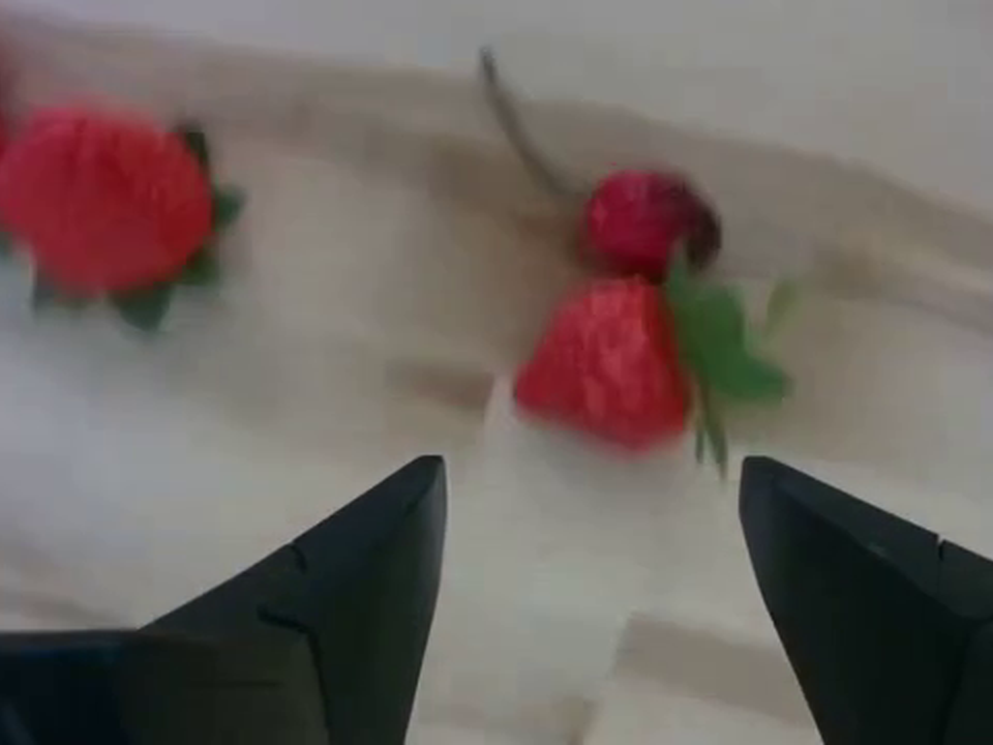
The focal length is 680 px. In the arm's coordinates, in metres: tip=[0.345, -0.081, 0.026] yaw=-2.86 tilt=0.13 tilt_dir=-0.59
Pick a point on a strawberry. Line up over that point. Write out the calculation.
Strawberry: pixel (609, 363)
Spot straight below the gripper: (615, 454)
Offset right in the picture: about -0.002 m
Offset up in the picture: about 0.017 m
Picture right, in the arm's axes = (cos(yaw), sin(yaw)) = (cos(-2.86), sin(-2.86)) = (-0.961, -0.278)
Picture up, in the arm's axes = (-sin(yaw), cos(yaw)) = (0.278, -0.961)
Move = offset right * picture right + offset up * picture up = -0.002 * (-0.961, -0.278) + 0.017 * (0.278, -0.961) = (0.007, -0.016) m
New position = tip + move = (0.345, -0.081) + (0.007, -0.016) = (0.352, -0.097) m
Length of the move = sqrt(0.007^2 + (-0.016)^2) = 0.017 m
Already lined up (within 0.02 m)? 0.017 < 0.02, so yes
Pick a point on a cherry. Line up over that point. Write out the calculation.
Cherry: pixel (644, 218)
Spot straight below the gripper: (615, 454)
Offset right in the picture: about 0.004 m
Offset up in the picture: about 0.042 m
Picture right, in the arm's axes = (cos(yaw), sin(yaw)) = (cos(-2.86), sin(-2.86)) = (-0.961, -0.278)
Picture up, in the arm's axes = (-sin(yaw), cos(yaw)) = (0.278, -0.961)
Move = offset right * picture right + offset up * picture up = 0.004 * (-0.961, -0.278) + 0.042 * (0.278, -0.961) = (0.008, -0.041) m
New position = tip + move = (0.345, -0.081) + (0.008, -0.041) = (0.353, -0.122) m
Length of the move = sqrt(0.008^2 + (-0.041)^2) = 0.042 m
Already lined up (within 0.02 m)? 0.042 >= 0.02, so no
